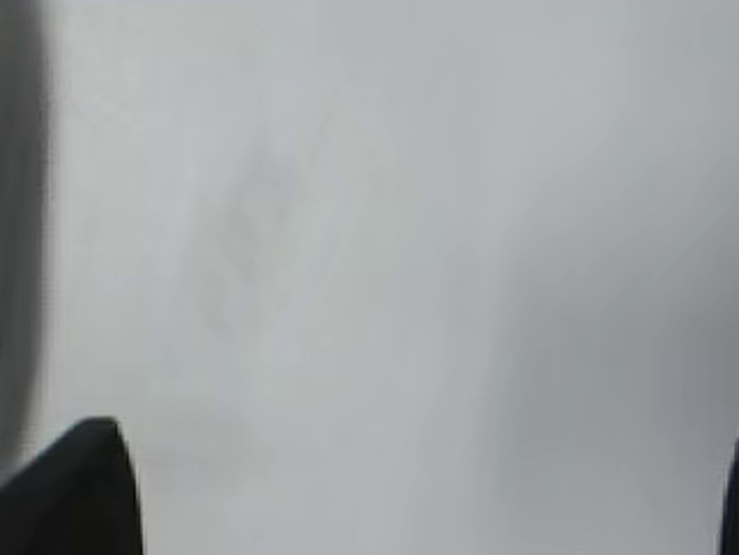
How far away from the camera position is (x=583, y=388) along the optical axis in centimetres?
31.4

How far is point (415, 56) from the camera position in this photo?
0.31 metres

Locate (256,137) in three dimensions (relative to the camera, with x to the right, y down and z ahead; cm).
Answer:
(-3.1, -3.9, 31.5)

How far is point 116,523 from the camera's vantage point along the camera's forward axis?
116mm

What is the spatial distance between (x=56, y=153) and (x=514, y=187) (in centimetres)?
12.7

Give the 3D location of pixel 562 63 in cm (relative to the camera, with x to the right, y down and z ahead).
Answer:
(5.2, -5.8, 30.3)

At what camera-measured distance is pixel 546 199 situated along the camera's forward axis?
309mm

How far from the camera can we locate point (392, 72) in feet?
1.02

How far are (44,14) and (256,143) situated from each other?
6.5cm

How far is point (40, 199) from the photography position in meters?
0.32

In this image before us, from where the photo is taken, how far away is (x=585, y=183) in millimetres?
307

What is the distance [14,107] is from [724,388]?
0.21m

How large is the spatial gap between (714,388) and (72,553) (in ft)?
0.79

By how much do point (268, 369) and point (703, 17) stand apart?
153 millimetres

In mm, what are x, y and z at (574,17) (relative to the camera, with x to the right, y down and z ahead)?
(55, -70, 301)

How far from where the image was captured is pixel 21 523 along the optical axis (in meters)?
0.10

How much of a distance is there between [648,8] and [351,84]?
83 millimetres

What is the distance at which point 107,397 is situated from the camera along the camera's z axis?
0.33m
